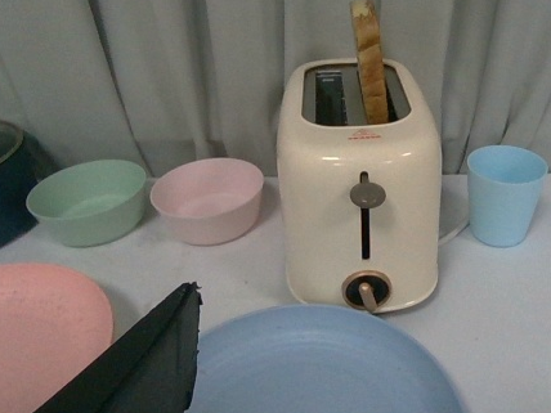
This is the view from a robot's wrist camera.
Suppose the cream toaster and a cup placed at the exact middle of the image trade positions. Which way does the cream toaster travel, left or right? left
If only the right half of the picture were kept, would the cream toaster be cropped out? no
